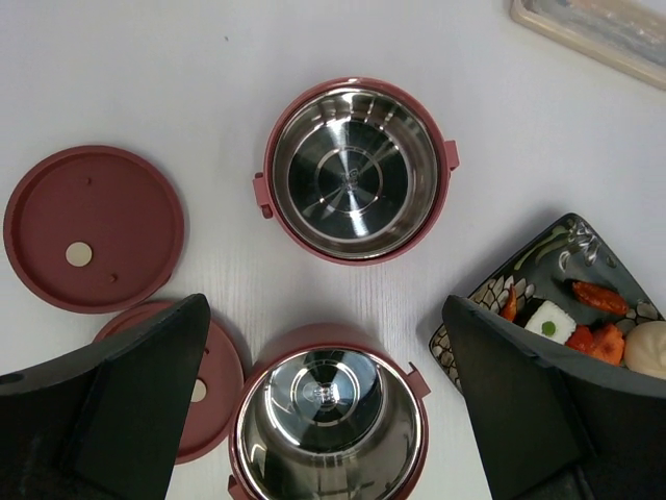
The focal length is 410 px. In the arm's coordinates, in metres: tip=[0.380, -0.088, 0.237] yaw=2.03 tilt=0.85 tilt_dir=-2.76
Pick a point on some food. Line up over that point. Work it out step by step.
Food: at (593, 296)
Where the gripper would land: (309, 270)
Gap right in the picture: about 0.263 m
Gap up in the picture: about -0.021 m
Picture right, in the arm's axes = (cos(yaw), sin(yaw)) = (cos(2.03), sin(2.03)) = (-0.443, 0.896)
Picture up, in the arm's axes = (-sin(yaw), cos(yaw)) = (-0.896, -0.443)
Move = gap right * picture right + gap up * picture up = 0.263 * (-0.443, 0.896) + (-0.021) * (-0.896, -0.443) = (-0.098, 0.245) m
New position = tip + move = (0.380, -0.088) + (-0.098, 0.245) = (0.282, 0.157) m
Distance to move = sqrt((-0.098)^2 + 0.245^2) = 0.264 m
Lined up already (within 0.02 m)? 0.264 >= 0.02, so no
